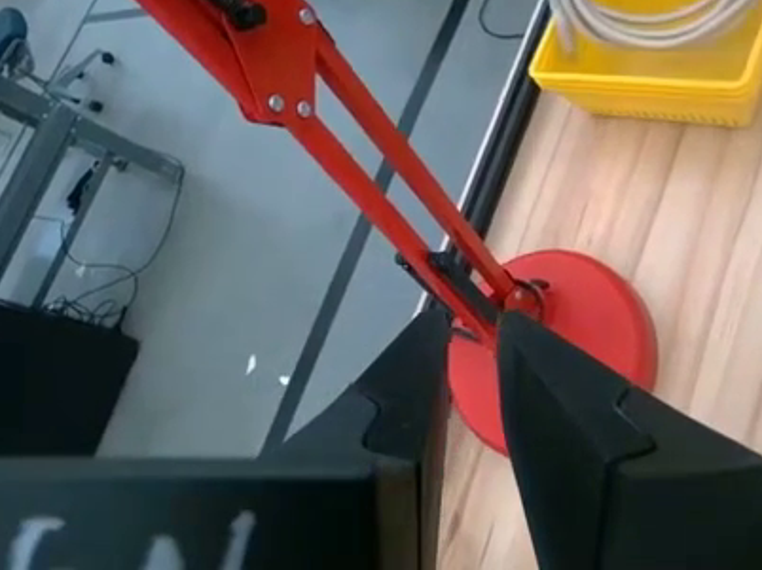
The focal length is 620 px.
how far to the yellow basket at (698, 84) from gripper tips in each direction
Answer: 156 millimetres right, 16 millimetres up, 278 millimetres forward
